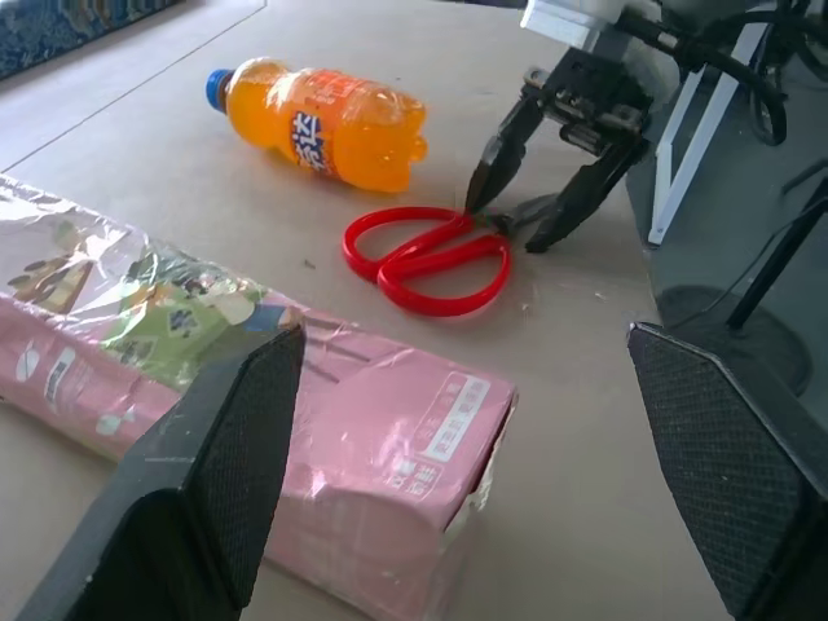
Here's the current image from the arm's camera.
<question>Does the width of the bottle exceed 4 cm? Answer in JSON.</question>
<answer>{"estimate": true}</answer>
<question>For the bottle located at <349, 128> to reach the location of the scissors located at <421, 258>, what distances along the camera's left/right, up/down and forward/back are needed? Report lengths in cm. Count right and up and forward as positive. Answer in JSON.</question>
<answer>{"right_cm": 3.9, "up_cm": -7.4, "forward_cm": -1.9}</answer>
